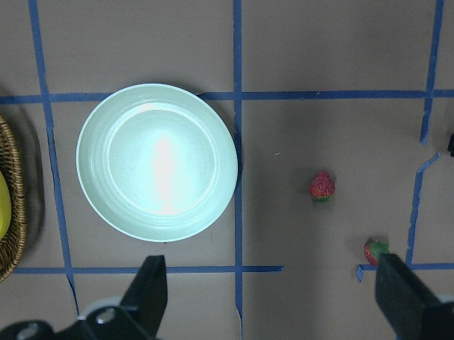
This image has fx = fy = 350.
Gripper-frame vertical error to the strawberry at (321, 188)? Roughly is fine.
down: 32 millimetres
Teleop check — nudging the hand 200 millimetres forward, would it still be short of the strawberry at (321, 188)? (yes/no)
yes
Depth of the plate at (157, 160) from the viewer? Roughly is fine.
roughly 447 millimetres
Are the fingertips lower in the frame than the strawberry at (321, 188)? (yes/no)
yes
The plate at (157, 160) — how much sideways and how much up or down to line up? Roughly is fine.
left: 130 millimetres / up: 1 millimetre
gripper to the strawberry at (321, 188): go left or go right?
right
